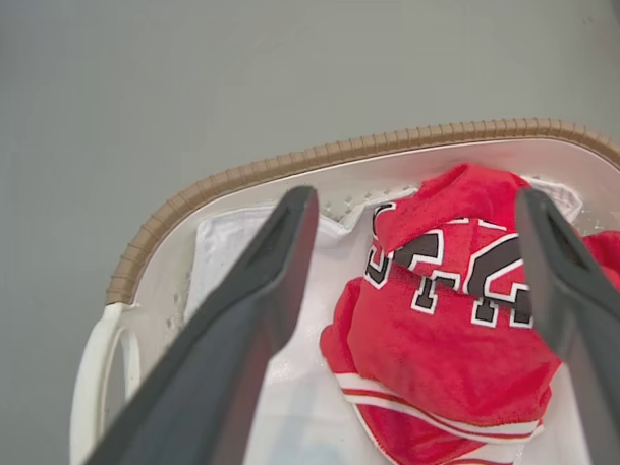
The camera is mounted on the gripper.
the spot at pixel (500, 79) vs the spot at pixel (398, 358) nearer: the spot at pixel (398, 358)
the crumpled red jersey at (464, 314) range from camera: 25.5 centimetres
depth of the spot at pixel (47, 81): 46.4 centimetres
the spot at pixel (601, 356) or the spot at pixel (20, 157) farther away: the spot at pixel (20, 157)
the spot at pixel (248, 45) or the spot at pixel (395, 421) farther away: the spot at pixel (248, 45)
